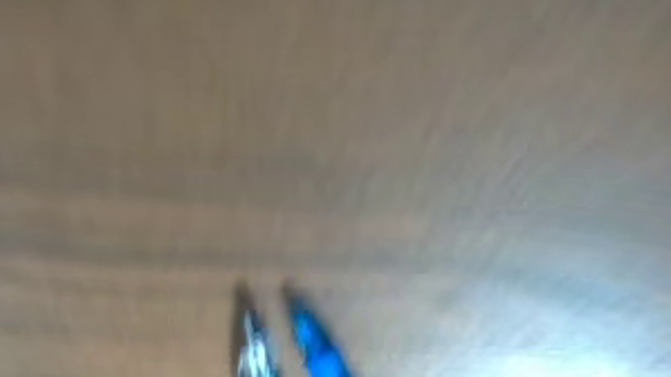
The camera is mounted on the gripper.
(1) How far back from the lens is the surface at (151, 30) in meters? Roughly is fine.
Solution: Approximately 0.20 meters.
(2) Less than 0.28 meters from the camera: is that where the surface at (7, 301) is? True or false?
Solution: True.
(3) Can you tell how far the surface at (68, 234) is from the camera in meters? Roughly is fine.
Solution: Approximately 0.21 meters.
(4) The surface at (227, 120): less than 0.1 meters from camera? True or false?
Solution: False.
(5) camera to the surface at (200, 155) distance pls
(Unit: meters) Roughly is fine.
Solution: Approximately 0.21 meters.
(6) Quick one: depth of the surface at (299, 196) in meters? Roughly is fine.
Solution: Approximately 0.21 meters.
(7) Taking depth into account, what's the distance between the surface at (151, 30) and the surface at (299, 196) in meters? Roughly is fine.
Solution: Approximately 0.06 meters.
